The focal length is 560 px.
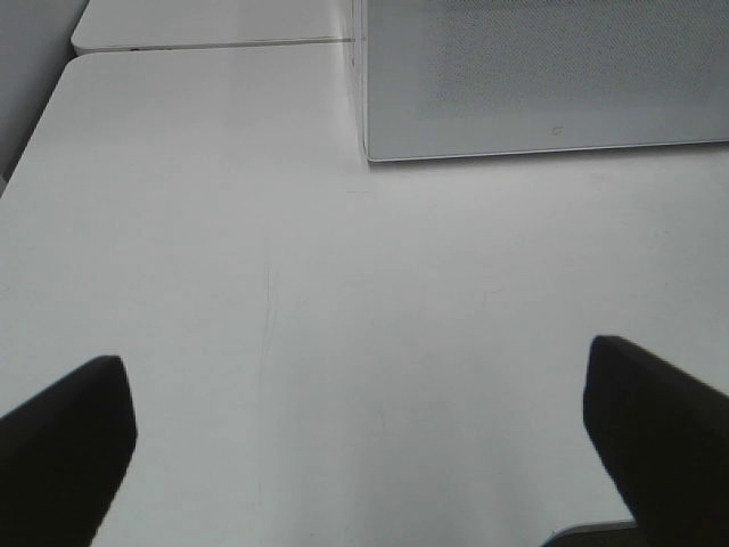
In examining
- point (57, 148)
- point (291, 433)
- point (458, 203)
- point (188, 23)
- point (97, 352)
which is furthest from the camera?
point (188, 23)

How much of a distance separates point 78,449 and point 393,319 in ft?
1.127

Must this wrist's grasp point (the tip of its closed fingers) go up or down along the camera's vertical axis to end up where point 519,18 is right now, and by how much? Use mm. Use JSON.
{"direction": "up", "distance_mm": 207}

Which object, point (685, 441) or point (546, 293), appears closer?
point (685, 441)

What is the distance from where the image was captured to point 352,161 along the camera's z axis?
0.552 metres

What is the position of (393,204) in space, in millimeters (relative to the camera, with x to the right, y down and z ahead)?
(28, -40, 513)

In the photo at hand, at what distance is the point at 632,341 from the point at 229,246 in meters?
0.329

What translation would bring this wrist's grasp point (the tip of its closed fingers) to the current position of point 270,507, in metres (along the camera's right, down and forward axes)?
(-0.057, 0.128, 0.229)

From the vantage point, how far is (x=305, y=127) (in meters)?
0.589

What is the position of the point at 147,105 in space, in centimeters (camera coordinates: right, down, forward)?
(-23.6, -15.8, 62.3)

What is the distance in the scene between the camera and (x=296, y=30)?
0.711 metres

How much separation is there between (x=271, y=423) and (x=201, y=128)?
0.341m

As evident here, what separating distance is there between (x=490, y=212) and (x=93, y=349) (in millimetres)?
342

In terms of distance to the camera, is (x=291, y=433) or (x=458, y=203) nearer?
(x=291, y=433)

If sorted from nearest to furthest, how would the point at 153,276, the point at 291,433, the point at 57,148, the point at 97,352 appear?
the point at 291,433 → the point at 97,352 → the point at 153,276 → the point at 57,148

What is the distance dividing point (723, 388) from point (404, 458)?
8.87 inches

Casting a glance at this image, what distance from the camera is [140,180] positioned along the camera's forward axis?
0.546 meters

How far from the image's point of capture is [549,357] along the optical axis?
0.409 metres

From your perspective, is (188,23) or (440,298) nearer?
(440,298)

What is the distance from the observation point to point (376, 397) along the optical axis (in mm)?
394

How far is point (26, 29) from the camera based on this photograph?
0.629 m

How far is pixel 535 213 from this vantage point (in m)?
0.498

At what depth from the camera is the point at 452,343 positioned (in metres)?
0.419

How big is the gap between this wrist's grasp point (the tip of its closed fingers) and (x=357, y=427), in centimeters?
27.4

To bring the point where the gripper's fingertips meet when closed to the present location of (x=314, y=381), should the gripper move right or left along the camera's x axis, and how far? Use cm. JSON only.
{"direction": "left", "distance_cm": 3.4}

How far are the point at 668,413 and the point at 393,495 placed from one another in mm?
289

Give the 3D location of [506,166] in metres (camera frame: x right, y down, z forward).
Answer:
(0.138, -0.078, 0.538)
